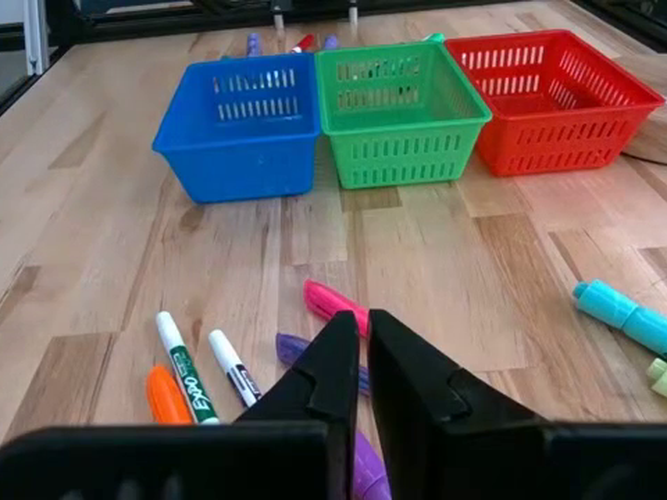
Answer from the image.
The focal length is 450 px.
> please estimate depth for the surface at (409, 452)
0.071 m.
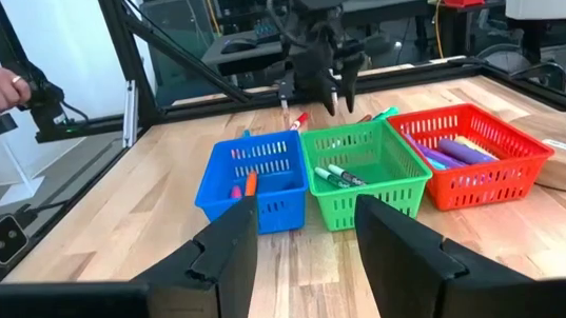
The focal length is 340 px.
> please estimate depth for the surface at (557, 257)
0.278 m.
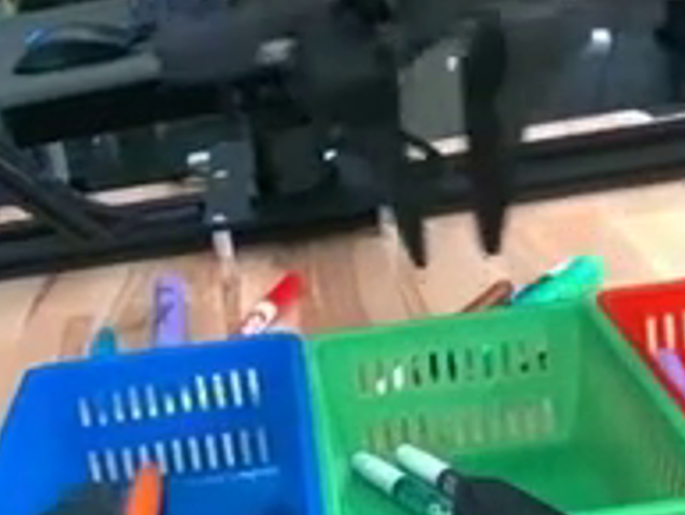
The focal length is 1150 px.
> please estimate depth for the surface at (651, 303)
0.459 m.
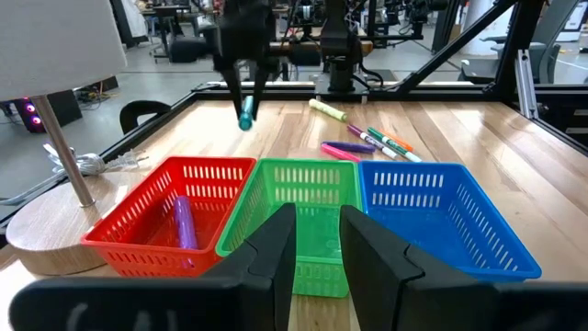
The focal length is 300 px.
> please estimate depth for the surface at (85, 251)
0.276 m.
